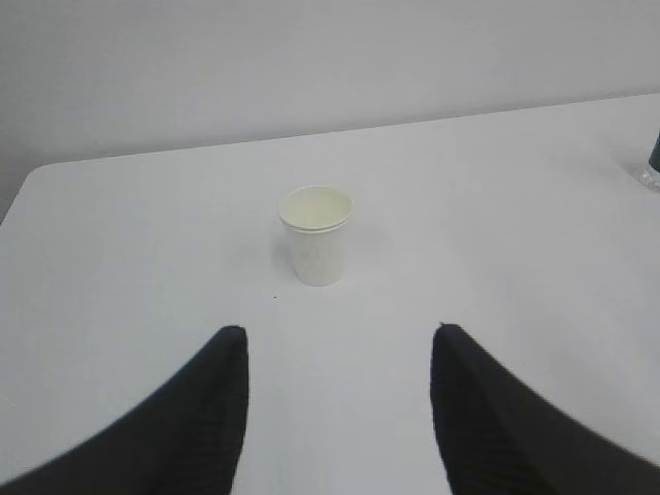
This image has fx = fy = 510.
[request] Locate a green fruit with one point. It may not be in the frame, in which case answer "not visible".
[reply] not visible
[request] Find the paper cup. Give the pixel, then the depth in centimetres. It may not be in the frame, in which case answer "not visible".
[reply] [317, 234], 48.2 centimeters
